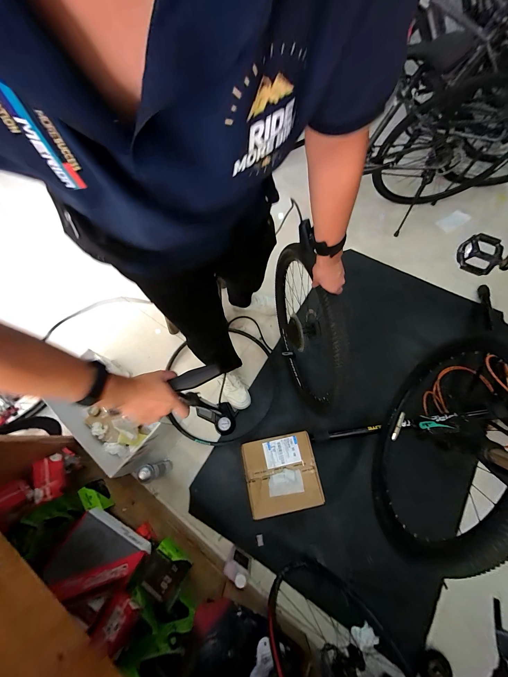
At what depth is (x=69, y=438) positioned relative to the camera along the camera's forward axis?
3.312ft

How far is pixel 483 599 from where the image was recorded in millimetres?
1090

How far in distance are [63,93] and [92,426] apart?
1295mm

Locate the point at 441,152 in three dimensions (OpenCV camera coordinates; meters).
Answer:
(0.963, -0.957, 1.291)

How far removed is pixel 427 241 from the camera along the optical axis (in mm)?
1584

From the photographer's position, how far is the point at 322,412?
0.979m

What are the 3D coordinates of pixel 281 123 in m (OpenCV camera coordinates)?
(0.023, -0.183, 0.214)

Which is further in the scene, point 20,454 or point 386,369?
point 386,369

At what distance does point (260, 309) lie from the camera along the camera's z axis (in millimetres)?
1364

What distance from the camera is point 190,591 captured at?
33.38 inches

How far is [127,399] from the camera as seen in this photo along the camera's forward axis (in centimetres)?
42.3

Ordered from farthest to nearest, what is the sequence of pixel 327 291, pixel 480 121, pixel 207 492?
pixel 480 121, pixel 207 492, pixel 327 291

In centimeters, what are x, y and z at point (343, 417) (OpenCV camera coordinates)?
(41.8, 36.9, 117.6)

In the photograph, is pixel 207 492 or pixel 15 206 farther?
pixel 207 492

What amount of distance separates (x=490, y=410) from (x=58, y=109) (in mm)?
1513

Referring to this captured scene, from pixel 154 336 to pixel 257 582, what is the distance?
118.8 centimetres

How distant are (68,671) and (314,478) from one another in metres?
0.807

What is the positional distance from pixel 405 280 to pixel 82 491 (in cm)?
188.2

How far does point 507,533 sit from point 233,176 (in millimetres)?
711

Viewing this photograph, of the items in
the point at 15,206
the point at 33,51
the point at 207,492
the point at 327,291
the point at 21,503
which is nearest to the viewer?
the point at 33,51

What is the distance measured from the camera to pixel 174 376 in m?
0.494

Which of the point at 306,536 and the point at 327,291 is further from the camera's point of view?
the point at 306,536

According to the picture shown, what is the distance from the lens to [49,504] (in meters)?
0.938
